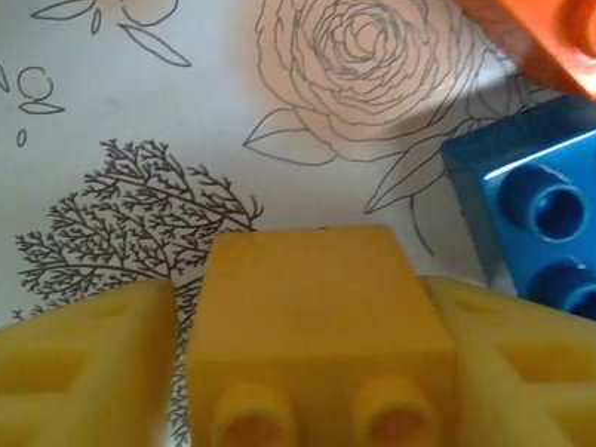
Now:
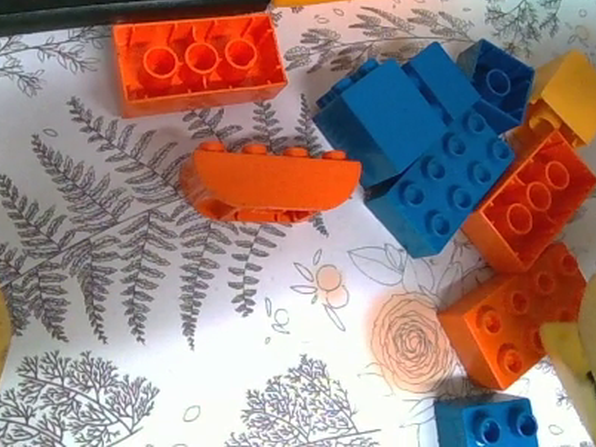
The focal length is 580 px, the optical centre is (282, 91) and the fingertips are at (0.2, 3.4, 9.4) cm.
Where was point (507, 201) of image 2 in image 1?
out of view
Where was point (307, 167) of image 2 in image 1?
out of view
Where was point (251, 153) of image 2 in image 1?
out of view
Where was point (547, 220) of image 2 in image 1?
out of view
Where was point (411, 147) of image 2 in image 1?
out of view
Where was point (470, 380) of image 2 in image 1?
[526, 77]
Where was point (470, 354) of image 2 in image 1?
[510, 25]
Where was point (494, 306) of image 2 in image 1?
out of view
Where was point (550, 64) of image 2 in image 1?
out of view
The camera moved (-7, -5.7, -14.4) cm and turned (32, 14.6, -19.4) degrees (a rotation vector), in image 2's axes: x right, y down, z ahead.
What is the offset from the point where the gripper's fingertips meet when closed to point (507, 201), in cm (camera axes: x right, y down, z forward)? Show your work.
In image 1: out of view, so can't triangulate
Estimated depth ~ 25.2 cm
Right of the camera = (x - centre x) * depth / focal length = (507 - 282) * 25.2 / 580 = 9.8 cm
Down from the camera = (y - centre y) * depth / focal length = (201 - 91) * 25.2 / 580 = 4.8 cm
From the fingertips = (right, down, depth) - fingertips = (9.8, 4.8, 25.2) - (0.2, 3.4, 9.4) = (9.6, 1.4, 15.8) cm
Between the fingers? no
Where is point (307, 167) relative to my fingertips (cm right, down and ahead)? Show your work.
In image 1: out of view, so can't triangulate
Estimated depth ~ 21.0 cm
Right of the camera = (x - centre x) * depth / focal length = (307 - 282) * 21.0 / 580 = 0.9 cm
Down from the camera = (y - centre y) * depth / focal length = (167 - 91) * 21.0 / 580 = 2.8 cm
From the fingertips = (right, down, depth) - fingertips = (0.9, 2.8, 21.0) - (0.2, 3.4, 9.4) = (0.7, -0.6, 11.6) cm
Between the fingers? no
